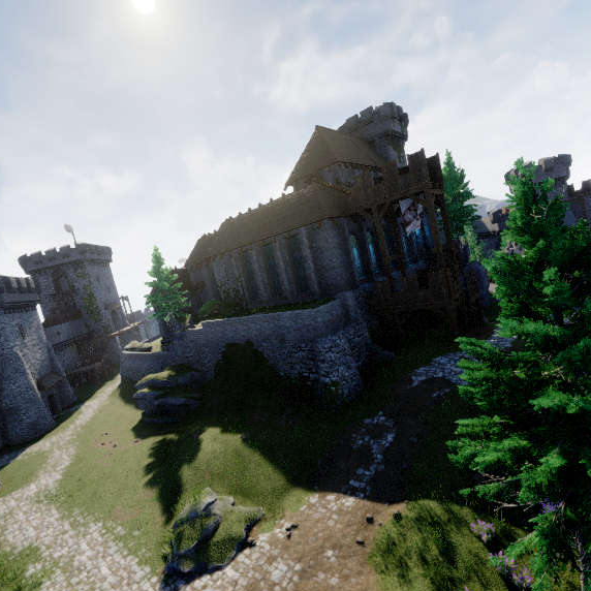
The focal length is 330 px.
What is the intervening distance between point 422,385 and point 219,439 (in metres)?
13.4

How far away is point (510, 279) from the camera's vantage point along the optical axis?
723 centimetres

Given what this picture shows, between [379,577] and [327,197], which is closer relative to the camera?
[379,577]

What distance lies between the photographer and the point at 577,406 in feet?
18.9

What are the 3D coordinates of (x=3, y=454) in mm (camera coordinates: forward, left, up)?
(30843, 28143, -15275)

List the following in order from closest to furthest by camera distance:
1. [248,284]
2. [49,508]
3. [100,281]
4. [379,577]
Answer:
[379,577] → [49,508] → [248,284] → [100,281]

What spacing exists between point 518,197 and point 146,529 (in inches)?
812

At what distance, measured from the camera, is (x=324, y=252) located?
25938 mm

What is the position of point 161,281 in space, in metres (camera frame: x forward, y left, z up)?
(33.61, 13.82, 1.43)

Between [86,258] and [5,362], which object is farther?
[86,258]

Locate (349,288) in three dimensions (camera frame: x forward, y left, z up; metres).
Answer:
(26.71, -4.31, 0.54)

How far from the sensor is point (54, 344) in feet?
152

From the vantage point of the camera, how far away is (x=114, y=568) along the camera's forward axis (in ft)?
46.9

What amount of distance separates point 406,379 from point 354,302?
709cm

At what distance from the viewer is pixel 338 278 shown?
25724mm

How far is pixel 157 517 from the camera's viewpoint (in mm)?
17057

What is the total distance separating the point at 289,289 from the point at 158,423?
1709 centimetres

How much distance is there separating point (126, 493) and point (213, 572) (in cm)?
985

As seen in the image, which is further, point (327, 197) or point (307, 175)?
point (307, 175)

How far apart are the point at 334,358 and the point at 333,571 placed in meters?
11.1

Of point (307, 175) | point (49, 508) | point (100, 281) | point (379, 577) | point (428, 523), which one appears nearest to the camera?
point (379, 577)

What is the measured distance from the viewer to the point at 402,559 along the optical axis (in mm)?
11428

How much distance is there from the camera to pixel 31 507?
20558mm
